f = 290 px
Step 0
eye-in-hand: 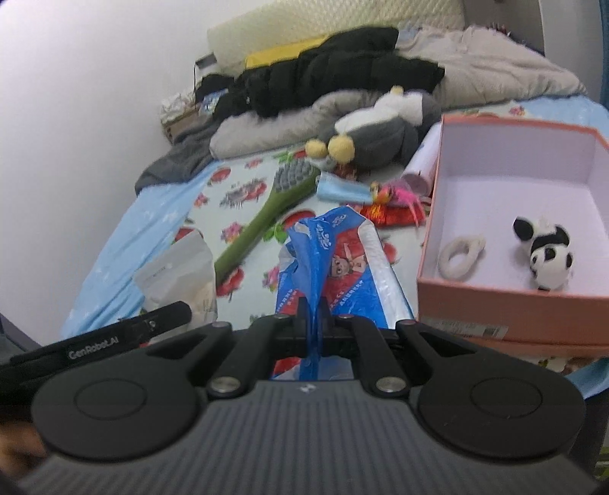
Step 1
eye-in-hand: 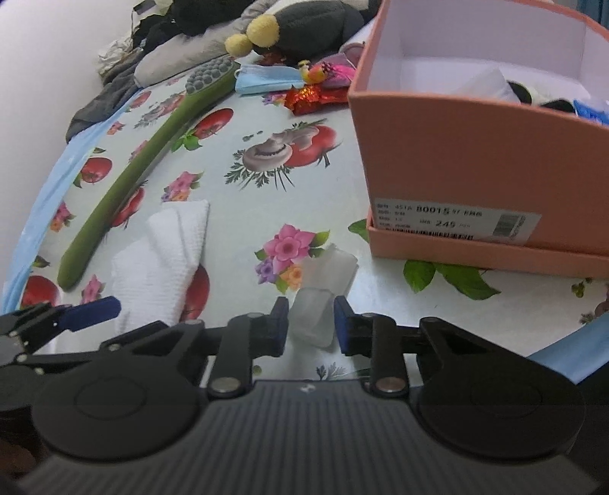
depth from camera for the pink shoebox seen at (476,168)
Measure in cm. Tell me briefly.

Approximately 10.3 centimeters.

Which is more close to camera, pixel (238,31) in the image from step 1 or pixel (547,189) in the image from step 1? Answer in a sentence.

The closer one is pixel (547,189) in the image from step 1.

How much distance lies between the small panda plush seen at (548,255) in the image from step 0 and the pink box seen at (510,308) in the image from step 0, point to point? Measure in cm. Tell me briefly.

12.5 centimeters or so.

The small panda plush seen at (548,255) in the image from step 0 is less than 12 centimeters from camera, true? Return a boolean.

False

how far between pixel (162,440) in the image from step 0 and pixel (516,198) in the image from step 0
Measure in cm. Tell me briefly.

Approximately 52.0 centimeters.

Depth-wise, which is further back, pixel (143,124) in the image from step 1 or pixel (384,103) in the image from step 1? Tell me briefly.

Pixel (143,124) in the image from step 1, I'd say.

